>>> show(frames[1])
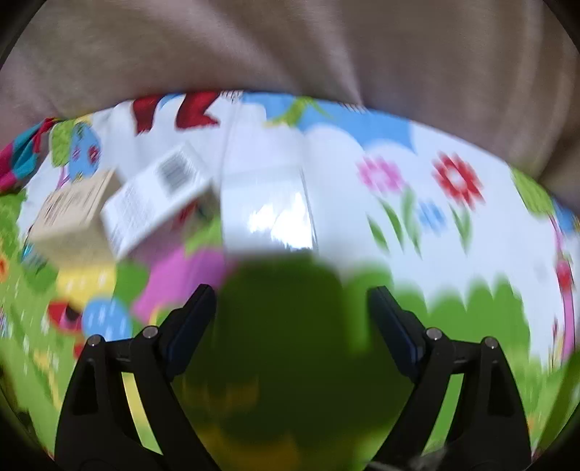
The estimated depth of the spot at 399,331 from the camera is 74 mm.
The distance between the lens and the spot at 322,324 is 106 mm.
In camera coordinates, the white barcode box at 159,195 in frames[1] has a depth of 99 mm.
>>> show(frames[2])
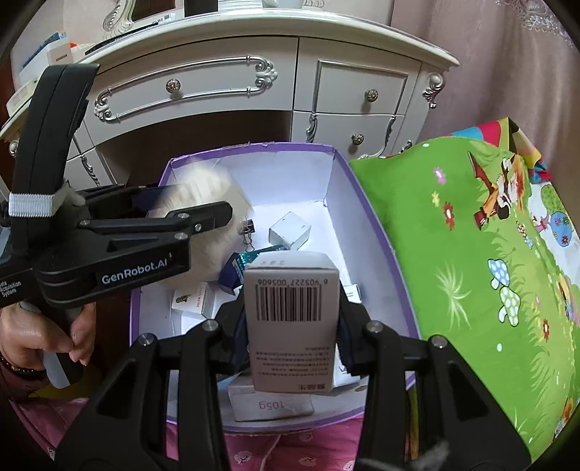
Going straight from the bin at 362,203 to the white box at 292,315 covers 187 mm.
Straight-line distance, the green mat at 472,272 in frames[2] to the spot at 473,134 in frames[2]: 217 mm.
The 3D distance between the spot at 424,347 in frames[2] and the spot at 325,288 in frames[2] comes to 49 mm.
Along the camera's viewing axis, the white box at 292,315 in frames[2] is 85 mm out.
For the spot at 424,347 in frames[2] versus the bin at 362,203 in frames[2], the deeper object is the bin at 362,203 in frames[2].
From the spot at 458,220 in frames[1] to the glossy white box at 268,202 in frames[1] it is 120 mm.
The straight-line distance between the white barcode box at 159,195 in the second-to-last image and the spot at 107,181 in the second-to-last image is 51 mm.
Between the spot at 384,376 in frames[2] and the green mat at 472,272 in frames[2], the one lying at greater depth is the green mat at 472,272 in frames[2].
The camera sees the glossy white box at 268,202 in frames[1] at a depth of 98 mm.
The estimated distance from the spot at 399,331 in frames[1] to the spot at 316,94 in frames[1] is 148 mm.
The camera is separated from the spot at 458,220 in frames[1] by 115 mm.
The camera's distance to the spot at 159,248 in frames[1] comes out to 110 mm.
